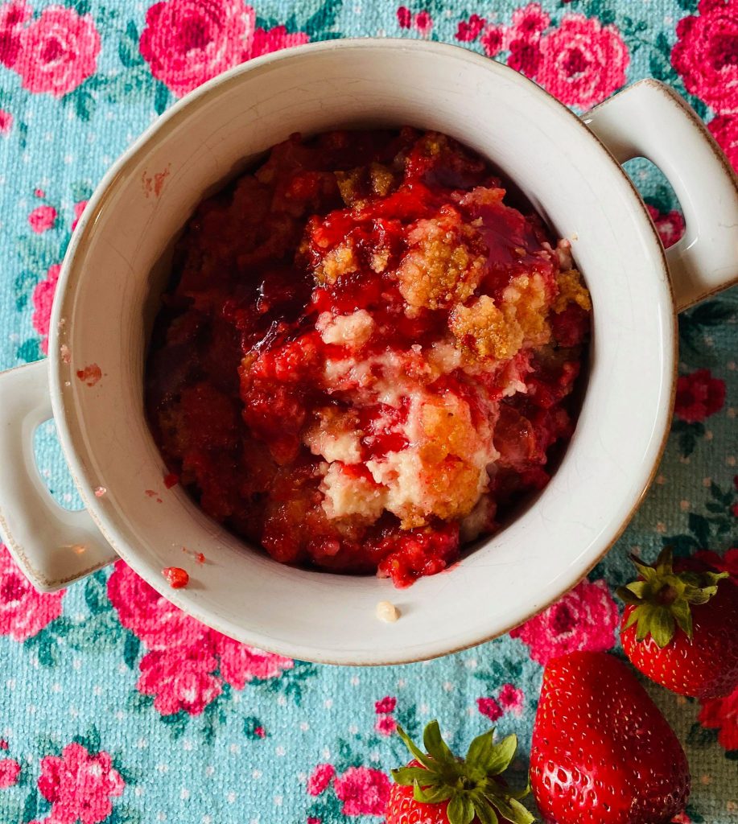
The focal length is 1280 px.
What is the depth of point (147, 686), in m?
0.302
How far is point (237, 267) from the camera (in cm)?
26.3
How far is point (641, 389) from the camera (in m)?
0.246
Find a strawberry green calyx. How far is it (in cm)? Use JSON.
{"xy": [665, 598], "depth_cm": 28.6}
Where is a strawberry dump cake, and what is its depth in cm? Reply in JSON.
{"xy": [367, 352], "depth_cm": 25.0}
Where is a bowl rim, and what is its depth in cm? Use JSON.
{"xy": [73, 275], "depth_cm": 24.4}
